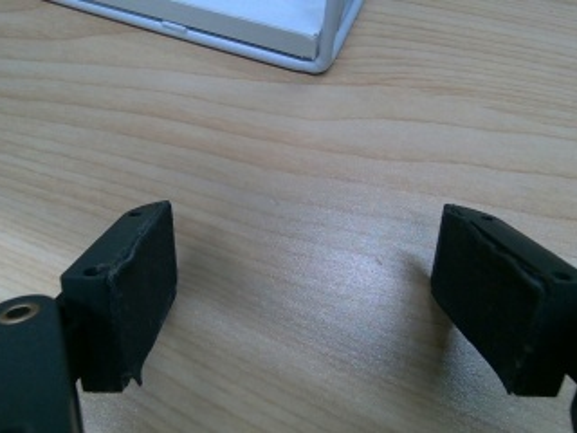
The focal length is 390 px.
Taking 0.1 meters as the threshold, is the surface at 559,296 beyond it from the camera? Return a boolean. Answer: False
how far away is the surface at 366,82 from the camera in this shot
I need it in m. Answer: 0.142 meters.
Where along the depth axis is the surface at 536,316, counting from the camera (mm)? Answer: 64 millimeters.
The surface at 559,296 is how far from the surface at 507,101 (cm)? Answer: 10.0 centimeters.
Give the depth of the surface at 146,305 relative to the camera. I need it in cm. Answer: 7.4 centimeters.
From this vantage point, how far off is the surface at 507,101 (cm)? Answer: 14.0 centimeters.
